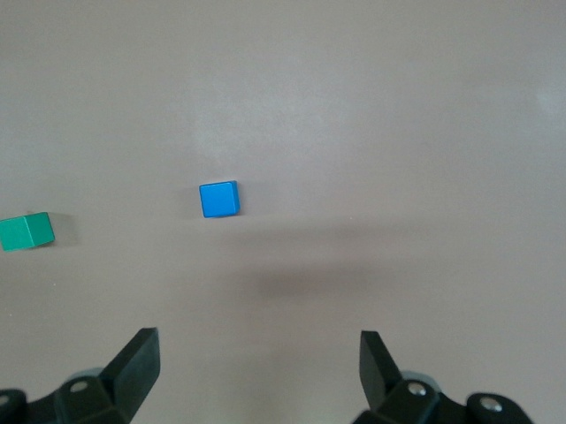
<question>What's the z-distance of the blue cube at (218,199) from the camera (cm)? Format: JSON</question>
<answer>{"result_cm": 51.5}</answer>
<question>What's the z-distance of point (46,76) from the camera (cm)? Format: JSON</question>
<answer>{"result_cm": 53.8}</answer>
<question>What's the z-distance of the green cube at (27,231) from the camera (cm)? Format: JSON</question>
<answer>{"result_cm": 52.4}</answer>
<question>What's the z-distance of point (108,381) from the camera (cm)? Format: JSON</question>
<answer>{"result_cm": 11.4}</answer>
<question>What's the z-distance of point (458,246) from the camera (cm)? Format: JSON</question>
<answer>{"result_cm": 56.7}</answer>
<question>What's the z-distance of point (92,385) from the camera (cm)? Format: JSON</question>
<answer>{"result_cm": 10.7}</answer>
